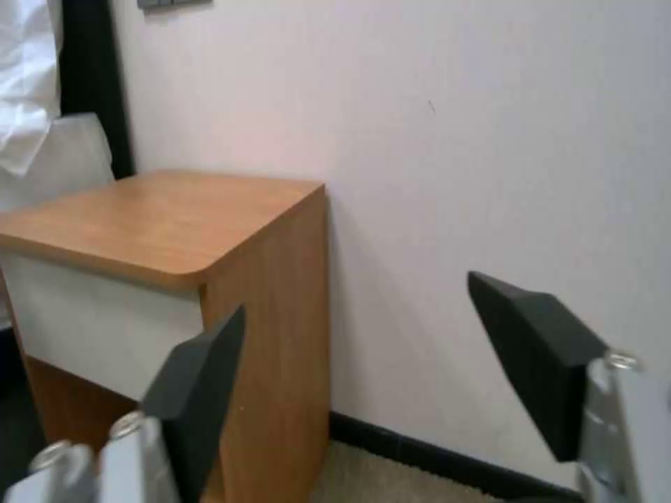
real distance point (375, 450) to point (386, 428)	5.5 cm
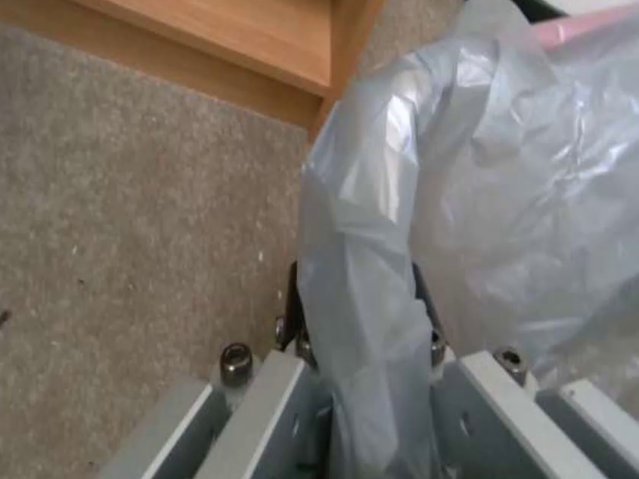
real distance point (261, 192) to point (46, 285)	20.8 cm
